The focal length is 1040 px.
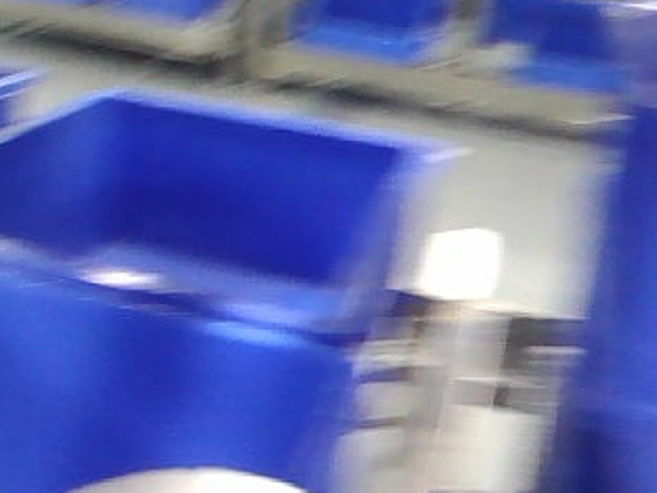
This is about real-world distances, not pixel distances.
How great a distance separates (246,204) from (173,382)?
0.430 m

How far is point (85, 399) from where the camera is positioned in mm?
587

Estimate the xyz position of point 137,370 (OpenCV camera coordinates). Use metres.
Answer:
(-0.107, 0.070, 0.573)

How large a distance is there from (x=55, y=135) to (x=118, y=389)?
1.295 ft

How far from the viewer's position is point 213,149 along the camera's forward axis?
991mm

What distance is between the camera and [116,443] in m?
0.590

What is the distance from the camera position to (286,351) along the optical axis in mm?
557

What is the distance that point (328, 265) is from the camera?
951 millimetres

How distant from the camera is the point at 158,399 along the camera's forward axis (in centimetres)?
57.7

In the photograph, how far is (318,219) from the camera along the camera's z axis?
3.138ft

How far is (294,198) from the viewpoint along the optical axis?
96.5 centimetres

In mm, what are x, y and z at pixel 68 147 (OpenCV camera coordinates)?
(-237, -91, 933)

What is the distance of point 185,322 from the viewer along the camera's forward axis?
55.8 centimetres

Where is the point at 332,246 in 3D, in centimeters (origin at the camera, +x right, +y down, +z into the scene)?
(0.3, 0.0, 95.2)
